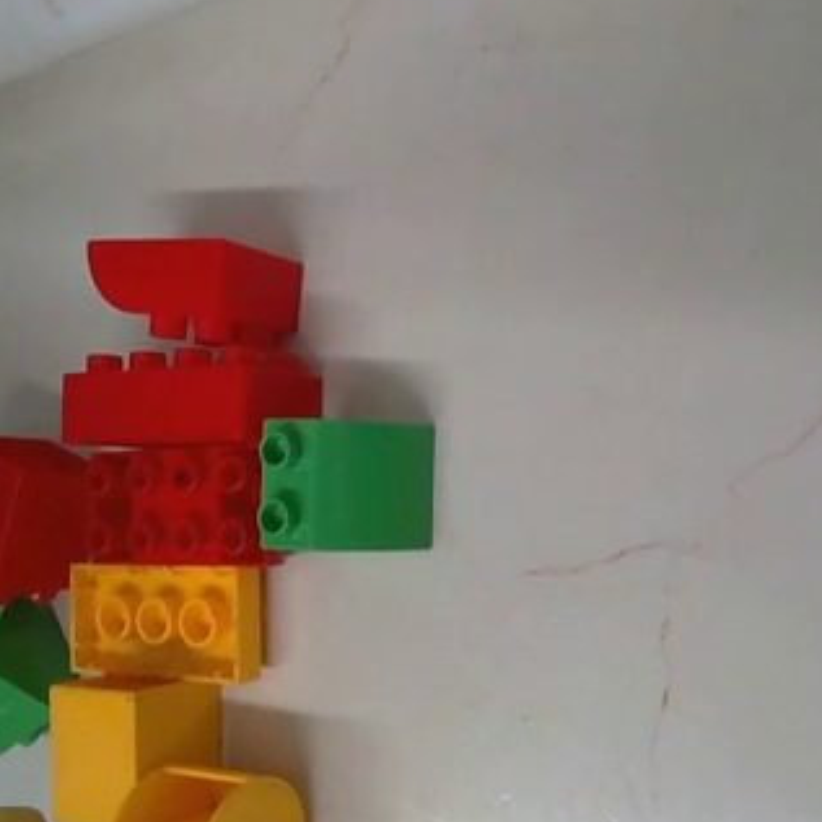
In a horizontally flipped copy of this photo, which side of the yellow brick seen at [117, 729] would the green brick seen at [346, 483] be on: right or left?
Left.

Dragging the yellow brick seen at [117, 729] to the right in the image: toward the centre or away from the centre?
Toward the centre.

If the gripper ignored the item closer to the image's bottom edge, which of the green brick seen at [346, 483] or the yellow brick seen at [117, 729] would it pick?
The green brick.

